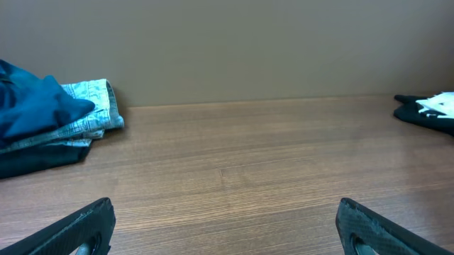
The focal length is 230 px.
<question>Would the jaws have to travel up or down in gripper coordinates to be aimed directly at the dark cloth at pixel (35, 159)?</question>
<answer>down</answer>
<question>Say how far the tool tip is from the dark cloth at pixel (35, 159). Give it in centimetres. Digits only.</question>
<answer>40.4</answer>
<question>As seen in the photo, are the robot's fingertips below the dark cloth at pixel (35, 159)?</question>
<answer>yes</answer>
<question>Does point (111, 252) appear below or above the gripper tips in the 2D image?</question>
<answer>below</answer>
